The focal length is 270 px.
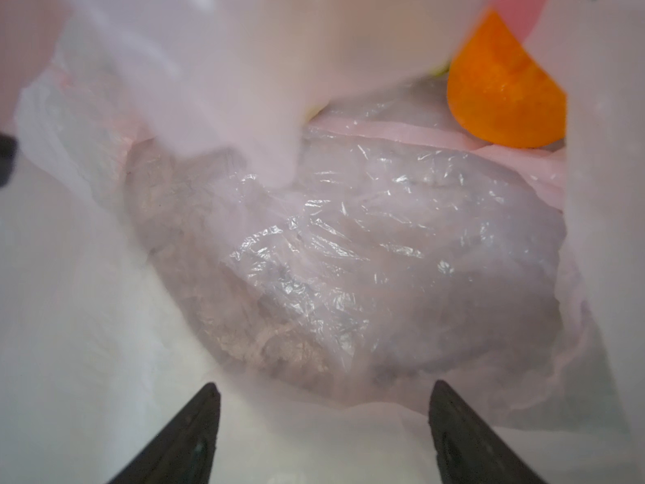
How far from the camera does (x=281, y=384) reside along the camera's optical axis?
157 millimetres

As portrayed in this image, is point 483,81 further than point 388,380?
No

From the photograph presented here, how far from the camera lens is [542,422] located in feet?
0.413

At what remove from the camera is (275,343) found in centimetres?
15.9

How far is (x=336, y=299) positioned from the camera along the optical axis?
0.153 meters

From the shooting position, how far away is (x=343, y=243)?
0.155m

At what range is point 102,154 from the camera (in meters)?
0.203

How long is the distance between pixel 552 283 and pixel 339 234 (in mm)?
106

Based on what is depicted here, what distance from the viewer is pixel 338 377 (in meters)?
0.150

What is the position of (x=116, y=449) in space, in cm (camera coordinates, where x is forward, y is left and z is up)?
(18.0, 13.4, -12.6)

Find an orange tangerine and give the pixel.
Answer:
[503,90]

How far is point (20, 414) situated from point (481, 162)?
13.67 inches

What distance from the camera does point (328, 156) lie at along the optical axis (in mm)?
162

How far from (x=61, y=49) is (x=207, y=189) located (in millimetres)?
185

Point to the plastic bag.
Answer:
[363, 259]

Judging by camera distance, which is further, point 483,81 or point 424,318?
point 424,318

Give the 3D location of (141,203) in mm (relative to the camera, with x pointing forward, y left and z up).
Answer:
(191, 125, 25)

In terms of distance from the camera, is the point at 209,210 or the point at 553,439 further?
the point at 209,210

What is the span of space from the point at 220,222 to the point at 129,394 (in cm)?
12.1
